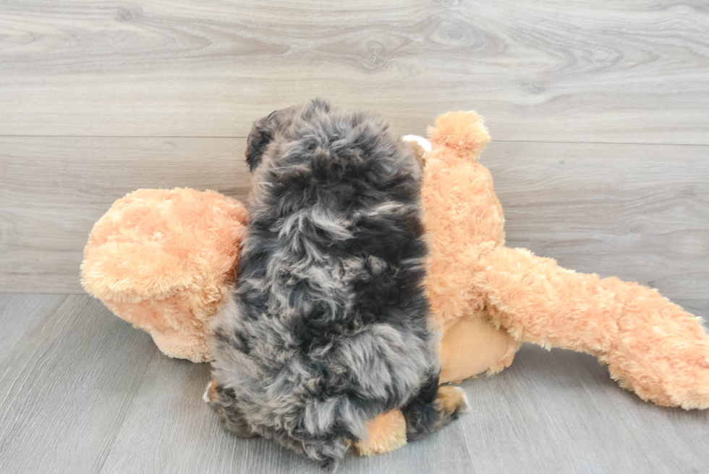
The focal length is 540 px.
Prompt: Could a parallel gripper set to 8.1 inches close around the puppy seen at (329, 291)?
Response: Yes

